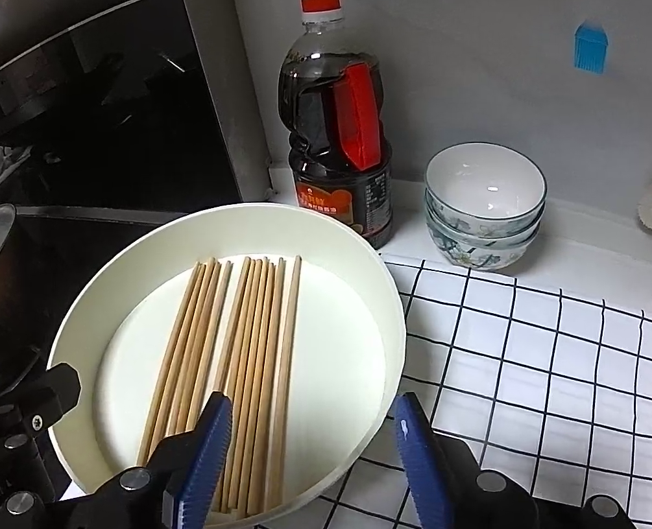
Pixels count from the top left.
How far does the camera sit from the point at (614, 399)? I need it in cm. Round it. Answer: 28 cm
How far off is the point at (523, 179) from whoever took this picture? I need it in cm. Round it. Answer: 35 cm
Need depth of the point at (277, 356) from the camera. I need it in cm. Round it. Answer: 32 cm
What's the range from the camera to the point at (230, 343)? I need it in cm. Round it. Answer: 33 cm
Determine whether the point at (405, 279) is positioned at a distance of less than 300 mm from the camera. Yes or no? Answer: no
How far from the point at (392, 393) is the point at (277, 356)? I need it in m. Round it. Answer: 0.13 m
